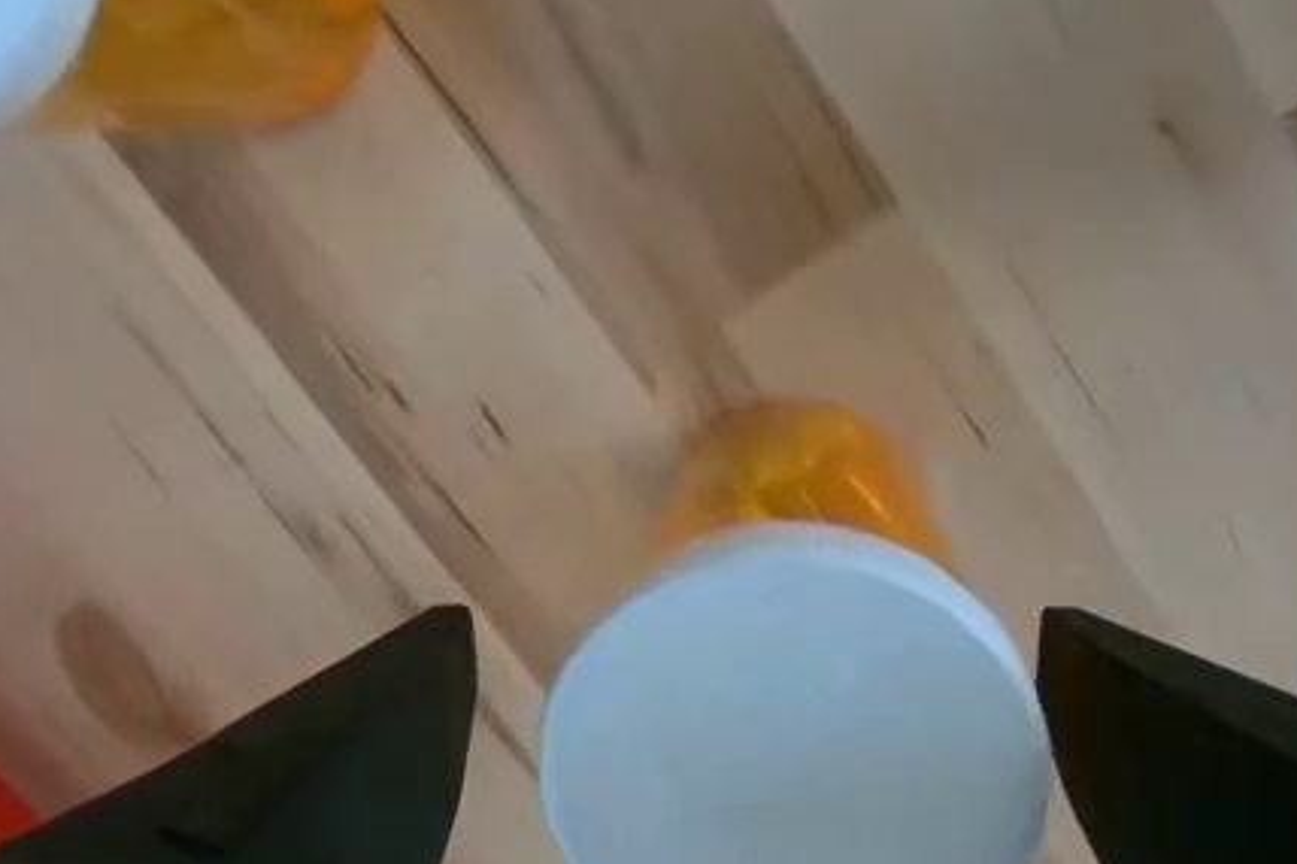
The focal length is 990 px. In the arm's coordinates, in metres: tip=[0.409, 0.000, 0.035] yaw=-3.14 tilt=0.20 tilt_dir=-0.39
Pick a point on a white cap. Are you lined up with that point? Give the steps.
White cap: at (795, 747)
Spot straight below the gripper: (767, 643)
Offset right in the picture ≈ 0.005 m
Offset up in the picture ≈ 0.003 m
Picture right, in the arm's axes = (cos(yaw), sin(yaw)) = (cos(-3.14), sin(-3.14)) = (-1.000, -0.002)
Picture up, in the arm's axes = (-sin(yaw), cos(yaw)) = (0.002, -1.000)
Move = offset right × picture right + offset up × picture up = 0.005 × (-1.000, -0.002) + 0.003 × (0.002, -1.000) = (-0.005, -0.003) m
Goal = tip + move = (0.409, 0.000) + (-0.005, -0.003) = (0.404, -0.003) m
Length of the move = √((-0.005)² + (-0.003)²) = 0.006 m
Lined up (within 0.02 m)? 0.006 < 0.02, so yes
